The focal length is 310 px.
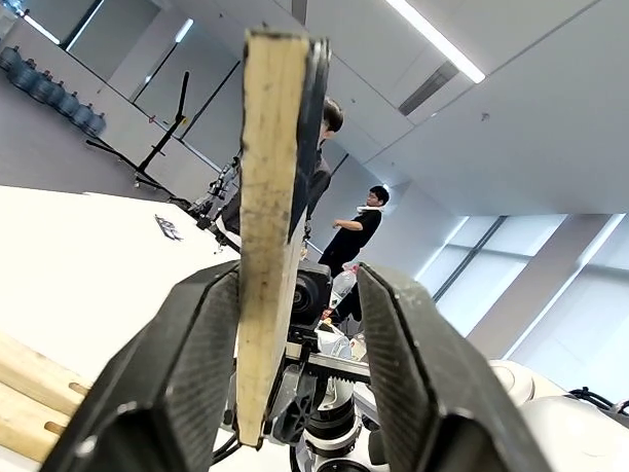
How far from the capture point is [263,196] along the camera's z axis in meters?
0.079

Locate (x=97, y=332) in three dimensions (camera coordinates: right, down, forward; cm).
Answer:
(-30.6, 13.6, 42.8)

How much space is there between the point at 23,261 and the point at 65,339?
0.524ft

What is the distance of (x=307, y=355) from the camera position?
0.202 meters

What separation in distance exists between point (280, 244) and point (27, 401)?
1.090ft

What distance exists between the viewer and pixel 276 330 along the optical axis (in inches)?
3.92

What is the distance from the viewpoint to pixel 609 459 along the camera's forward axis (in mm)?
189

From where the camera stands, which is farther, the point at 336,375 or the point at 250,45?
the point at 336,375

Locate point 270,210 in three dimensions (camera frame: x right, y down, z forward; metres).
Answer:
(-0.011, -0.007, 0.080)

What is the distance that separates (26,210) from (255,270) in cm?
70.1

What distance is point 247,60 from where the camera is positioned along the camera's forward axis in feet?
0.231

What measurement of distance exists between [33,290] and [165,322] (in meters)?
0.496

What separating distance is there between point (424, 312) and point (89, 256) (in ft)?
2.239

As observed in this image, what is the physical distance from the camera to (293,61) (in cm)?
7.0

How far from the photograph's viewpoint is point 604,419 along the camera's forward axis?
218 millimetres

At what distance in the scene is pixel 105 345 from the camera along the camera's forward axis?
16.39 inches

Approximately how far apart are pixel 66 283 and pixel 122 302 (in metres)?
0.088

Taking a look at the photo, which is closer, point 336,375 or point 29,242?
point 336,375

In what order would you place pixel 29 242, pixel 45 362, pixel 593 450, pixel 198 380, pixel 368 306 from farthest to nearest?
1. pixel 29 242
2. pixel 45 362
3. pixel 593 450
4. pixel 368 306
5. pixel 198 380

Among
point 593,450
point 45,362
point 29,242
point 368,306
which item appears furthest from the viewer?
point 29,242

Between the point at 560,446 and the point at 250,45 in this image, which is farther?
the point at 560,446

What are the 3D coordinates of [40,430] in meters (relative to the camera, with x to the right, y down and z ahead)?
(-0.232, 0.164, 0.248)

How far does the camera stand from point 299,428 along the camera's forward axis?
189mm
